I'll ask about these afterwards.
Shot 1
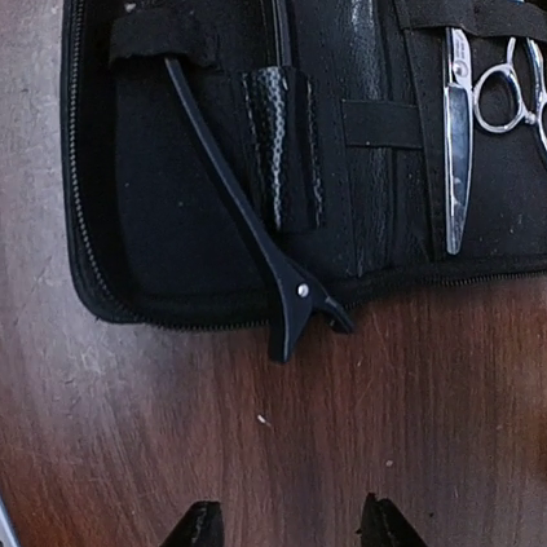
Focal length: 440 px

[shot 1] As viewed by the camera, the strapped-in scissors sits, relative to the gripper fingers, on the right.
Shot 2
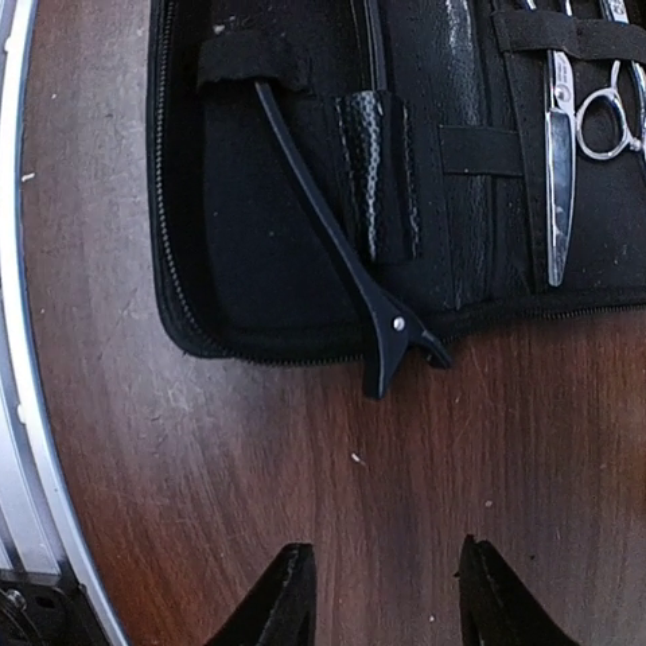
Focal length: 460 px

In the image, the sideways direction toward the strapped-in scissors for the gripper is right.
